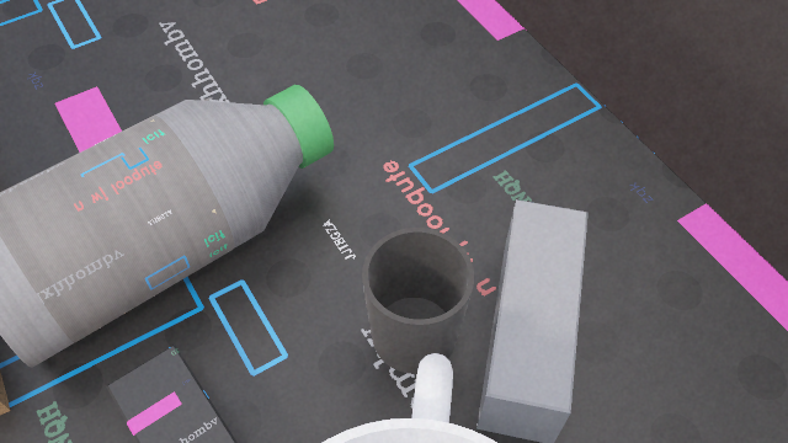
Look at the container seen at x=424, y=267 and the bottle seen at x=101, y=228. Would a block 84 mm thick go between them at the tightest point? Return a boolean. false
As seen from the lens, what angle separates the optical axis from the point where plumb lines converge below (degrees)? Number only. 34
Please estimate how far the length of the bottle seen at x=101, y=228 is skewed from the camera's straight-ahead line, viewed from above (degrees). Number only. 52
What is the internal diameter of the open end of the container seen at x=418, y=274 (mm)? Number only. 32
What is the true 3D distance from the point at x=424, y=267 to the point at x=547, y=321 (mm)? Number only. 47
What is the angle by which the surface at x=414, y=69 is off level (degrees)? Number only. 0
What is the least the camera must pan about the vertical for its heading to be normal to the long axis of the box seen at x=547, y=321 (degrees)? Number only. 78
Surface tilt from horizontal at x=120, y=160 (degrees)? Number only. 2
